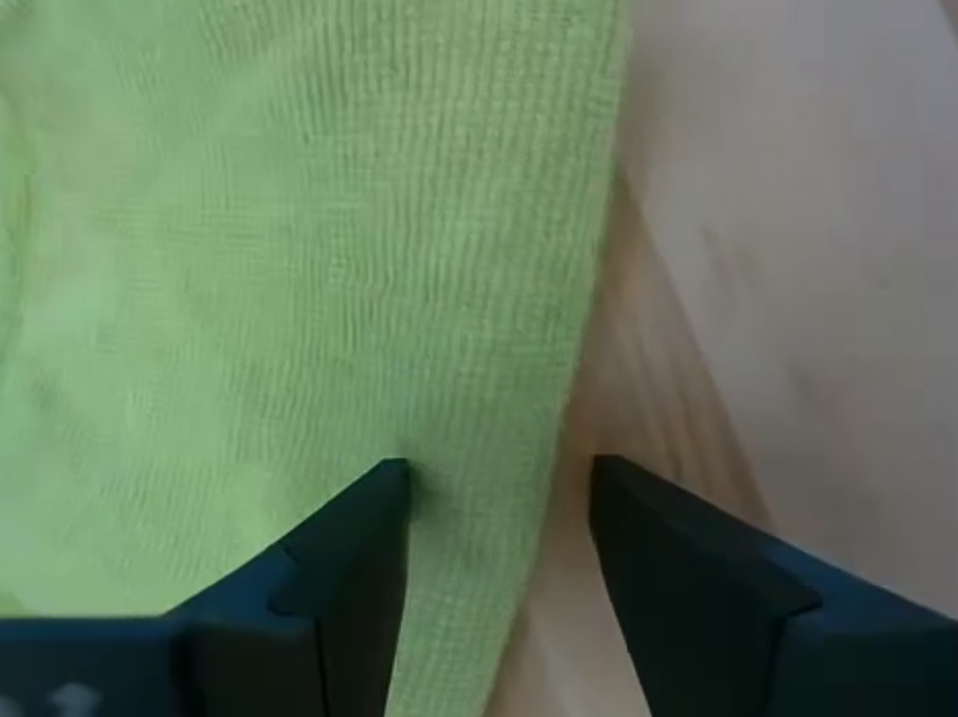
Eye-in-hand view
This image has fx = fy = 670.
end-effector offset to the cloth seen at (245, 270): Left 46 millimeters, then up 31 millimeters, then forward 26 millimeters
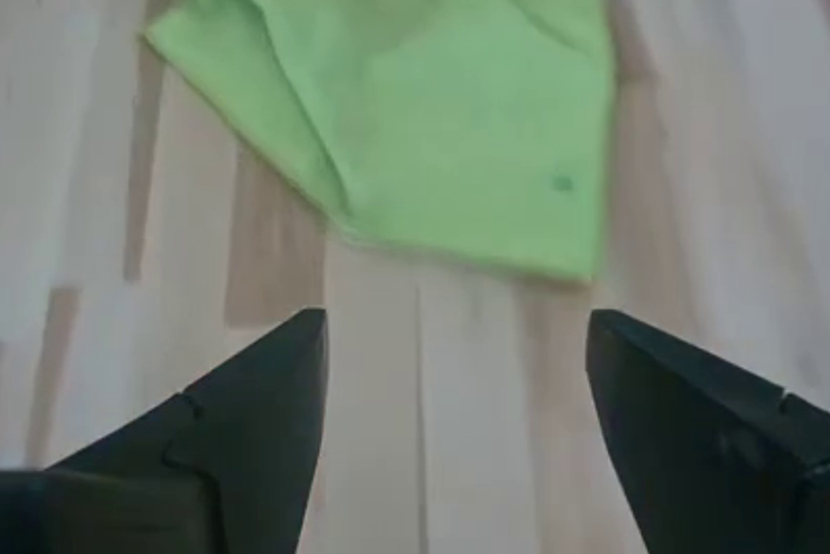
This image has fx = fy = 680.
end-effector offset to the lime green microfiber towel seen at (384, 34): Left 17 millimeters, then up 20 millimeters, then forward 282 millimeters
